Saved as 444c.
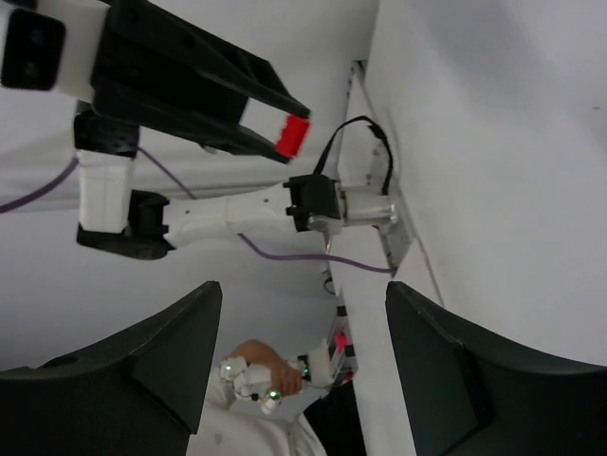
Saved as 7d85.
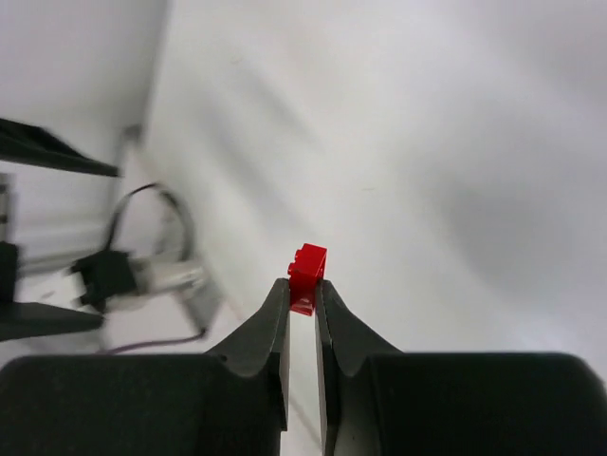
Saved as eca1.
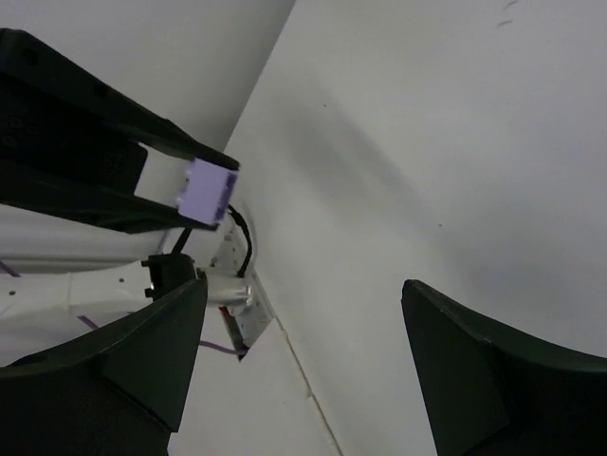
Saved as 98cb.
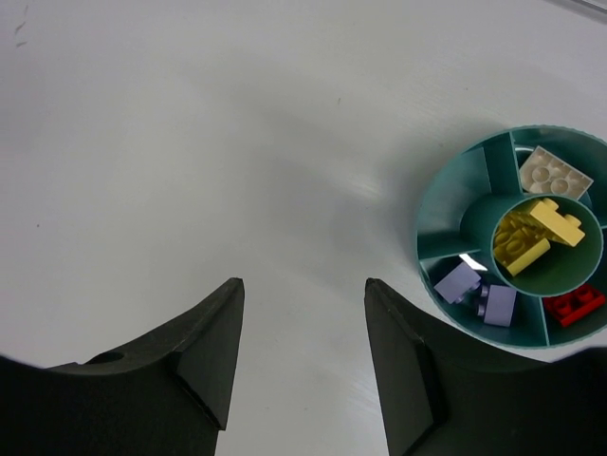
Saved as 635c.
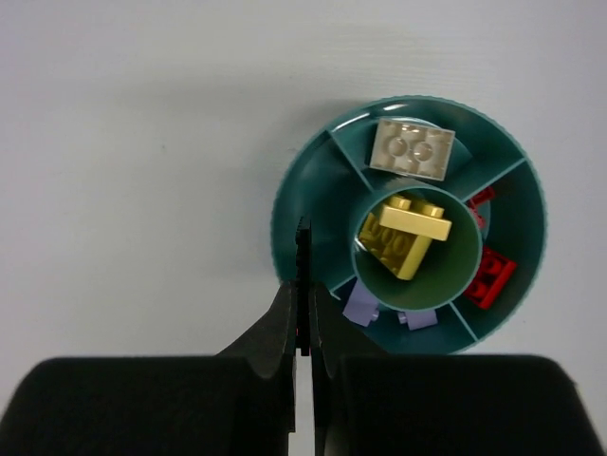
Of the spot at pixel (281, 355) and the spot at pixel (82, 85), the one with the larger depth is the spot at pixel (82, 85).
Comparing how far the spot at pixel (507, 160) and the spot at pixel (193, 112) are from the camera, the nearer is the spot at pixel (507, 160).
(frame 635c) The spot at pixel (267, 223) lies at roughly 30.0 cm from the camera.
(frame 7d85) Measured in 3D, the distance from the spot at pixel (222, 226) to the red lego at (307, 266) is 39.3 cm.
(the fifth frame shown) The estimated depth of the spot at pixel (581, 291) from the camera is 29.9 cm.
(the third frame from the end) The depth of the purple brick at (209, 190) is 20.3 cm.
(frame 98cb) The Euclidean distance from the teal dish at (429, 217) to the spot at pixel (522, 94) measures 13.3 cm.
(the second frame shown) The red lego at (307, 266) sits 14.4 cm from the camera.
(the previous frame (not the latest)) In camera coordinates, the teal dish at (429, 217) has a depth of 32.3 cm.
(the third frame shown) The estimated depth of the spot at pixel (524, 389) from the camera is 6.7 cm.
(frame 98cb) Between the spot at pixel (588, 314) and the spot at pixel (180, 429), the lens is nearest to the spot at pixel (180, 429).
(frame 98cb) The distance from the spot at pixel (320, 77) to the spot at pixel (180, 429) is 33.4 cm.
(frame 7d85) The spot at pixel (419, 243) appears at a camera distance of 31.9 cm.
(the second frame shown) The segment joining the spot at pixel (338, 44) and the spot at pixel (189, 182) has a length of 31.5 cm.
